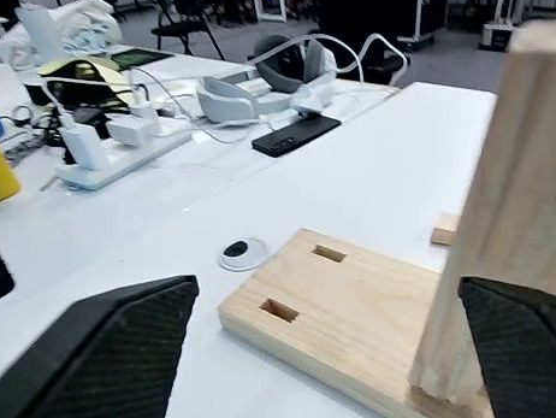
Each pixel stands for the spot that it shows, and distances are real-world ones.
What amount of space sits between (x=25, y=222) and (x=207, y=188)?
0.214m

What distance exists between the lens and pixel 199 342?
28.8 centimetres

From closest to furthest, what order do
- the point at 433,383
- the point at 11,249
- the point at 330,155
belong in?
the point at 433,383, the point at 11,249, the point at 330,155

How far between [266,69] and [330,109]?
186 mm

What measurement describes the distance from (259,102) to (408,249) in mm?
446

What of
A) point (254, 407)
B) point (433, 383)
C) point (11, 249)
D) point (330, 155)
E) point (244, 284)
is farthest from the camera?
point (330, 155)

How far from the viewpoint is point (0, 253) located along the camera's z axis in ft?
1.413

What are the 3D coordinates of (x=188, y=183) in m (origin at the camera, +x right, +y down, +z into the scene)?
(-0.116, -0.031, 0.510)

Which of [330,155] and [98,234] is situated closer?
[98,234]

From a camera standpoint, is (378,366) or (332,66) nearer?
(378,366)

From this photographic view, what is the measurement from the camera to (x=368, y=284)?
279 millimetres

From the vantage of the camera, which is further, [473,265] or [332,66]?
[332,66]

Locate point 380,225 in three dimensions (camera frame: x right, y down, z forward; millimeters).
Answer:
(110, 18, 380)

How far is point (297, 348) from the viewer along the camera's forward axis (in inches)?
9.52

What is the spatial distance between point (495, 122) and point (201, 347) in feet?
0.837

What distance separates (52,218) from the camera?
47.8 cm

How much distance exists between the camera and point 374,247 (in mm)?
353

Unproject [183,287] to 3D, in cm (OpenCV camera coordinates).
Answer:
(-2.3, 2.0, 9.3)

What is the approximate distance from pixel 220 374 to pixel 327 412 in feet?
0.278

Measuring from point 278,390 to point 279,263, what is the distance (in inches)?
4.41

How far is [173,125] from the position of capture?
2.223 feet

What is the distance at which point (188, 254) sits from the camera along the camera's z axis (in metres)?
0.382

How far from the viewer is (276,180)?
48.6 centimetres
